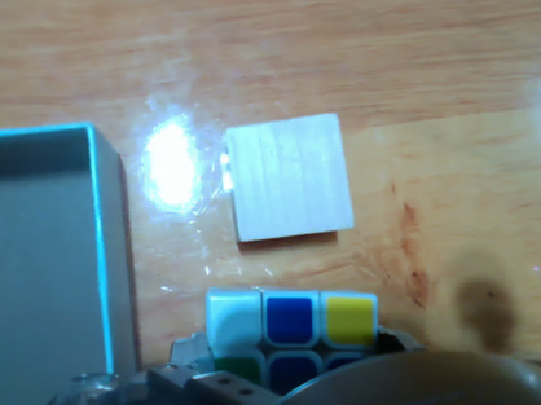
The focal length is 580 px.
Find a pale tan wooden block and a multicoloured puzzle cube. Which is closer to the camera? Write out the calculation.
Pale tan wooden block: at (293, 197), depth ≈ 24.7 cm
Multicoloured puzzle cube: at (286, 333), depth ≈ 17.2 cm
Compare the depths: 17.2 < 24.7
Closer to the camera: multicoloured puzzle cube
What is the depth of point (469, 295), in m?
0.291
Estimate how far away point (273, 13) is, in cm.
30.3
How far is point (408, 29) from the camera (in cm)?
30.1
